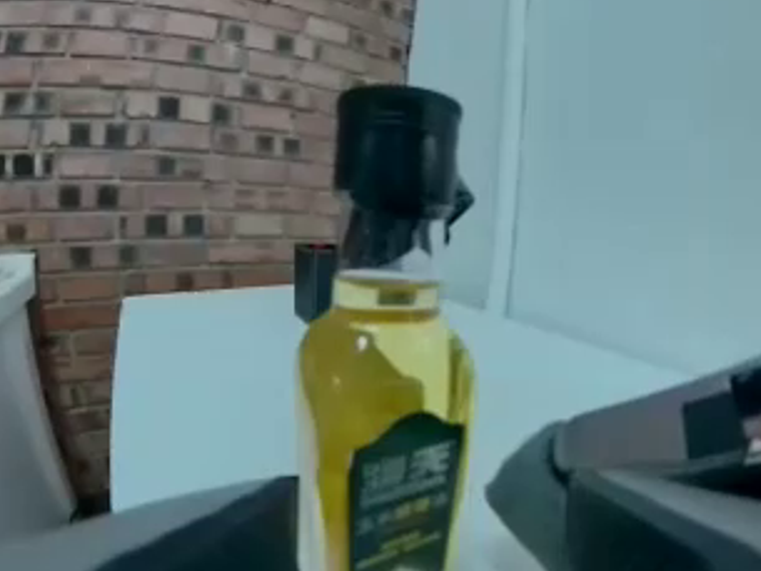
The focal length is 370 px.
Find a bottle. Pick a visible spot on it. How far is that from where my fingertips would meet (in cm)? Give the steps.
Where the fingertips would meet: at (450, 468), depth ≈ 11.0 cm
Bottle: at (385, 372), depth ≈ 8.7 cm
Forward = object depth − fingertip depth = 8.7 − 11.0 = -2.3 cm
Right of the fingertips ≈ -1.7 cm
Down from the fingertips ≈ -3.5 cm
Distance = √(forward² + right² + down²) = √((-2.3)² + (-1.7)² + (-3.5)²) = 4.5 cm
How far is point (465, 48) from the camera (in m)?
0.735
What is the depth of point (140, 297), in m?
0.587
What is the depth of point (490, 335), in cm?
57.5
